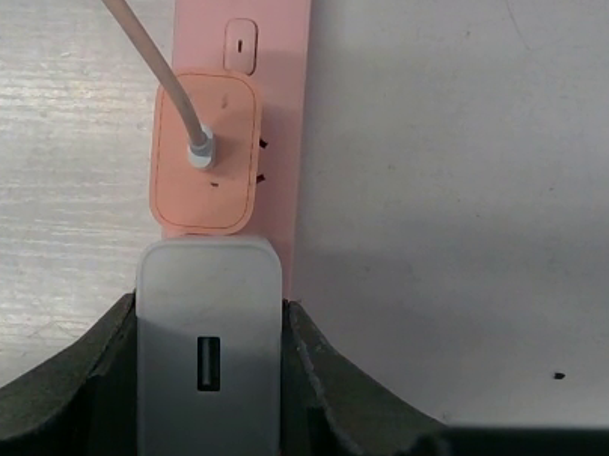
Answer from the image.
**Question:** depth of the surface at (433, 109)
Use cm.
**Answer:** around 22.9 cm

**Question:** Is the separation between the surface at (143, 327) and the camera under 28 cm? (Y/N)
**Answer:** Y

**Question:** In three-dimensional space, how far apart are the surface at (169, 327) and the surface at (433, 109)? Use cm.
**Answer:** around 14.6 cm

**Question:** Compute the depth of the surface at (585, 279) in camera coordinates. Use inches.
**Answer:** around 9.5 in

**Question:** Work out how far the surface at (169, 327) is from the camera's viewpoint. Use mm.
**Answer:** around 123 mm

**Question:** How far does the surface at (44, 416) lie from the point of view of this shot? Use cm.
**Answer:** around 7.1 cm

